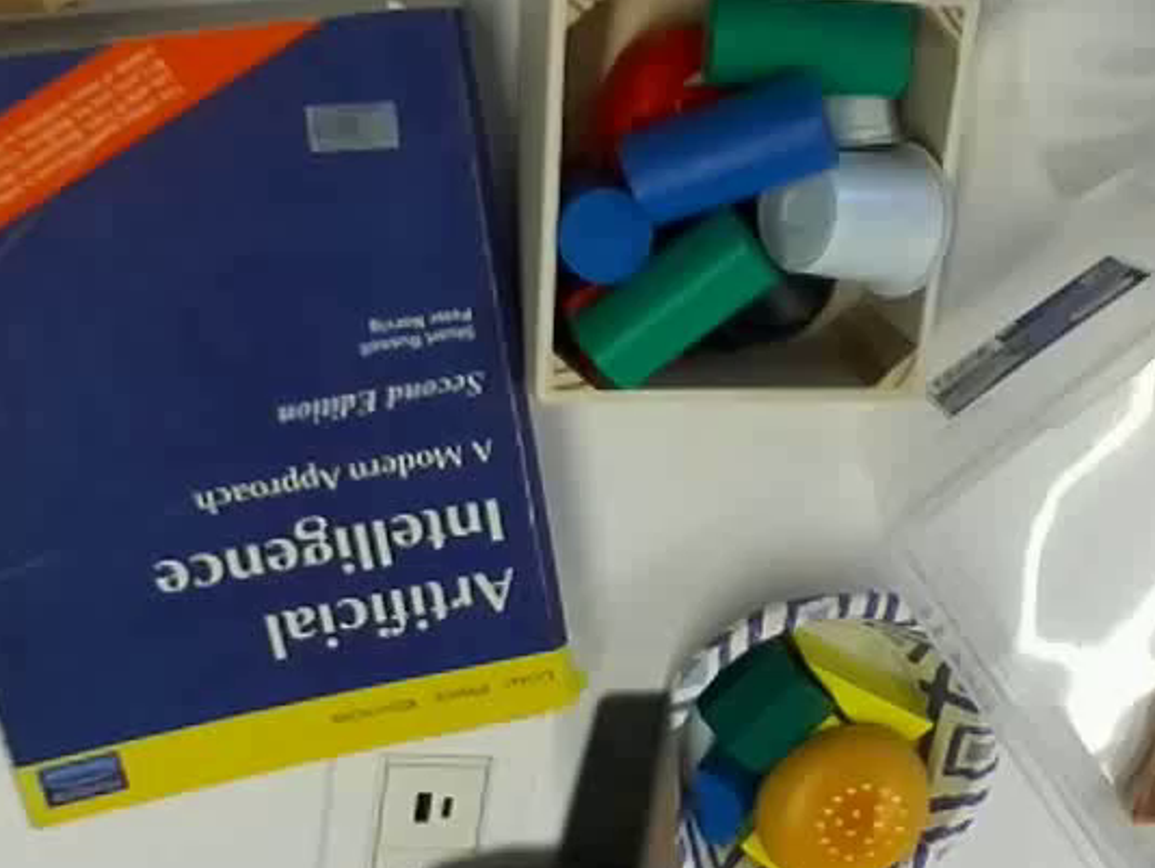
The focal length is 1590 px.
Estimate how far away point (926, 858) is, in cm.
62.2
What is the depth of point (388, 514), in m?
0.490
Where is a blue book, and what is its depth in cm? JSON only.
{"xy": [156, 213], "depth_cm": 44.1}
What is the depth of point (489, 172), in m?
0.471
